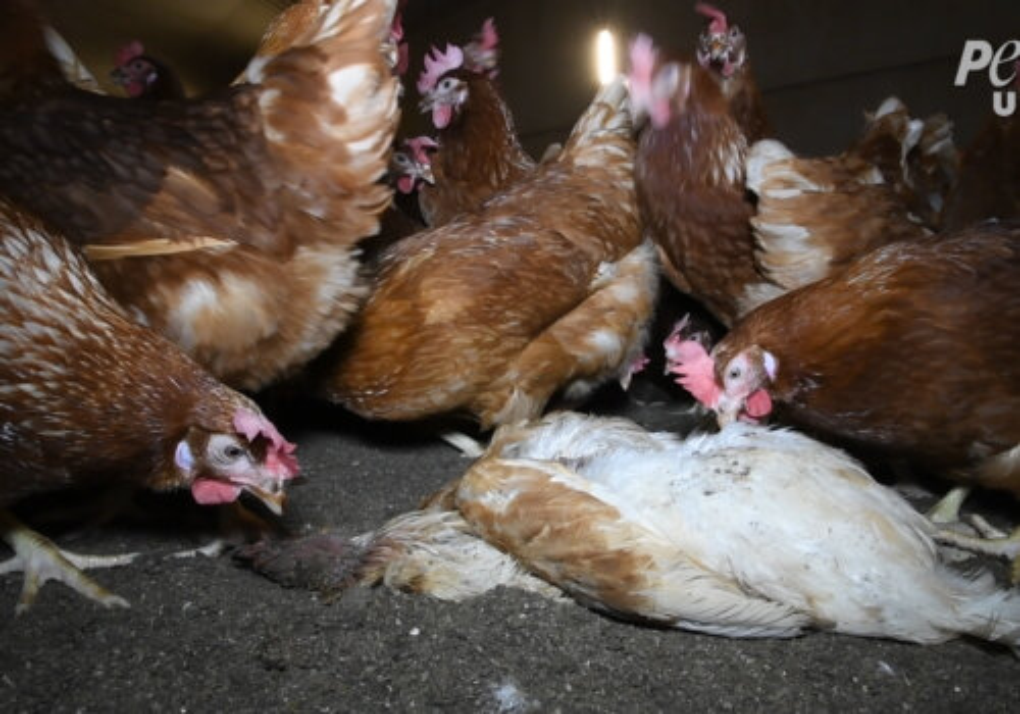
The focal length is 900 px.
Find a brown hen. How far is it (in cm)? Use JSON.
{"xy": [511, 294], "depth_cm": 61.8}
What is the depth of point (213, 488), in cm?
46.5
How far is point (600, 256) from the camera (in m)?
0.68
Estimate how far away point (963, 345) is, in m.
0.48
